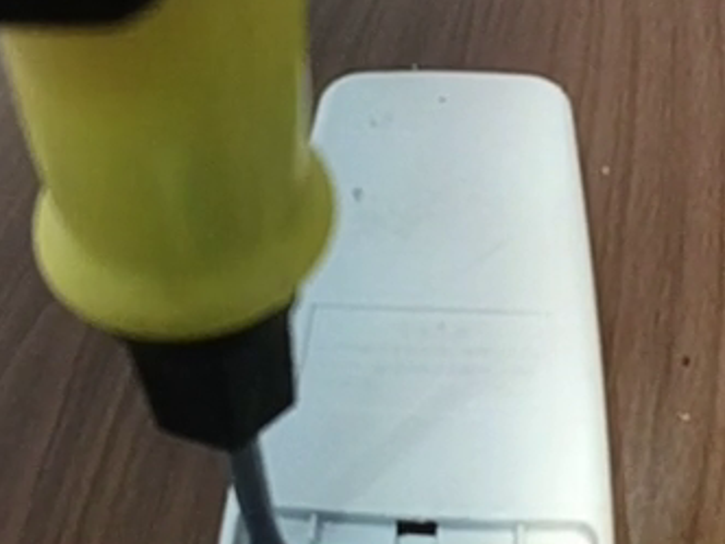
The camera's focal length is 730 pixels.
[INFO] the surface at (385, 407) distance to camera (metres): 0.105
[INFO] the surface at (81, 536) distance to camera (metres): 0.141
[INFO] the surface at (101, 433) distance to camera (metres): 0.156
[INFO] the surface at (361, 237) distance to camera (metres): 0.128
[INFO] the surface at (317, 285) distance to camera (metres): 0.122
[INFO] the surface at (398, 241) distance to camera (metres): 0.126
